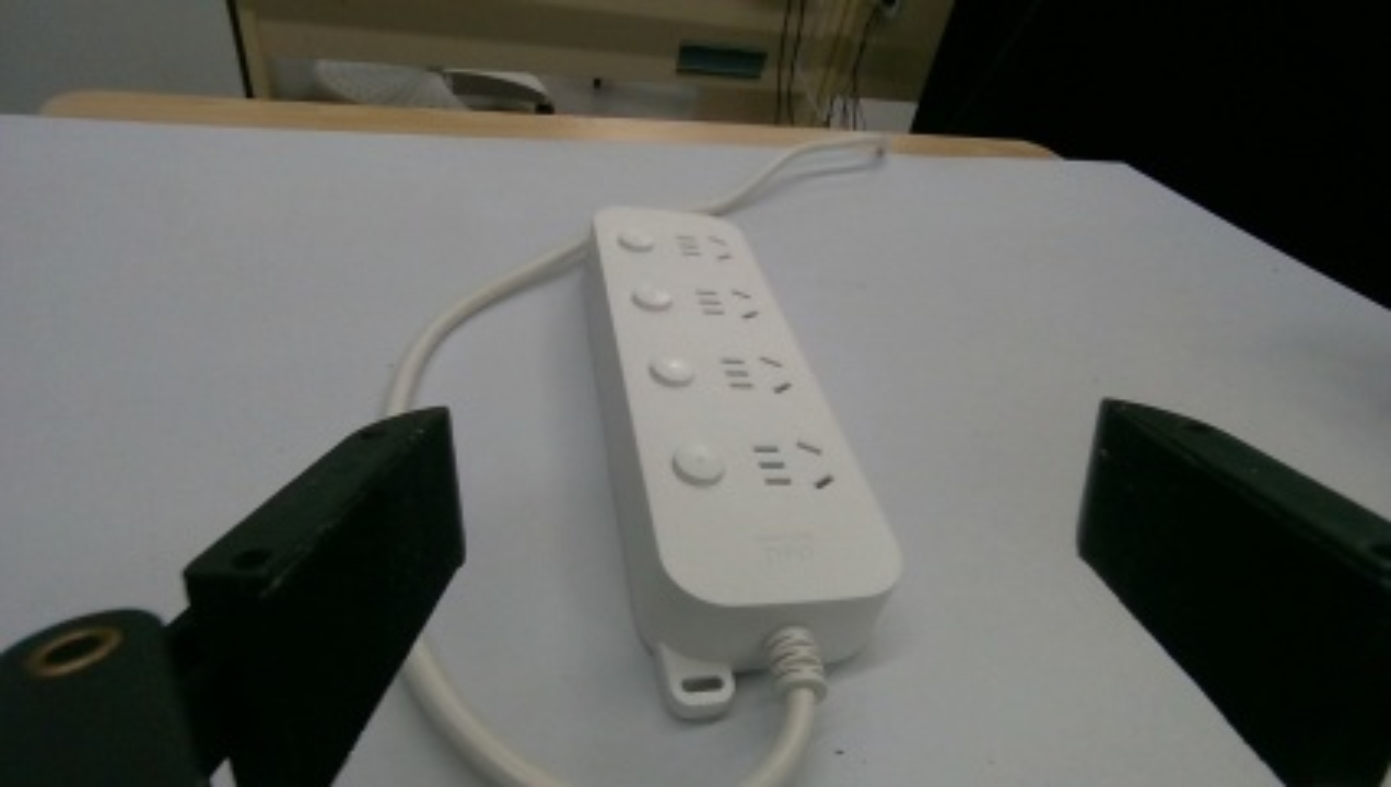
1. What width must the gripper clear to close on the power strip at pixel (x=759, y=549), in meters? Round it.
Approximately 0.07 meters.
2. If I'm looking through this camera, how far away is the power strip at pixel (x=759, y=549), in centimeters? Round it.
Approximately 18 centimeters.
